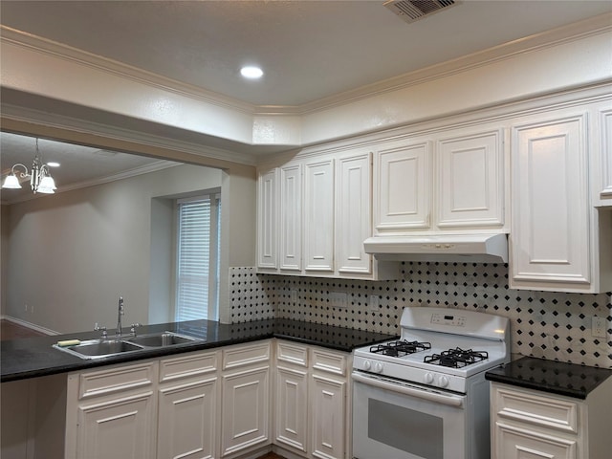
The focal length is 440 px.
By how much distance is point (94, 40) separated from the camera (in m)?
2.39

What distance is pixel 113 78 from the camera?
2709mm

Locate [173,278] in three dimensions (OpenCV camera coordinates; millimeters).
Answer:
(-1688, 628, 5578)

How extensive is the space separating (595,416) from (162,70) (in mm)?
3041

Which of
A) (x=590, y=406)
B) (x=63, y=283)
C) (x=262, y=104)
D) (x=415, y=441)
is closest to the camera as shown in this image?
(x=590, y=406)

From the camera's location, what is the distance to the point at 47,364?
7.53 ft

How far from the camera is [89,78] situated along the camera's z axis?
8.57 ft

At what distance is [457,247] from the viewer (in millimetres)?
2473

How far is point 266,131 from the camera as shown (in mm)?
3516

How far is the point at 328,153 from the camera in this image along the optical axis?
3.42 metres

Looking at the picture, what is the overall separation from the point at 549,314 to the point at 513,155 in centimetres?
94

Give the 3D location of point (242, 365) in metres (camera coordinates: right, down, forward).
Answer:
(-0.46, 0.98, 3.15)

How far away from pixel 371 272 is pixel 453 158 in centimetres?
95

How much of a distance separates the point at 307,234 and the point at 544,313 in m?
1.74

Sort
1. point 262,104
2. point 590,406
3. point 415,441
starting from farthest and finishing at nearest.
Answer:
point 262,104 → point 415,441 → point 590,406

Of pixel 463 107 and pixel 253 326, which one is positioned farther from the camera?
pixel 253 326

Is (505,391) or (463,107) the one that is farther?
(463,107)

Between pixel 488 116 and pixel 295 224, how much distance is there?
5.53ft

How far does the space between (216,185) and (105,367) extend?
2.44m

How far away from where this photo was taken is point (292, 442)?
3.17m

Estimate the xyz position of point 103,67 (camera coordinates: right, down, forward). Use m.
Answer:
(-1.22, -0.98, 2.65)

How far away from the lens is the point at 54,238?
803cm

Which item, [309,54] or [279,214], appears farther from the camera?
[279,214]
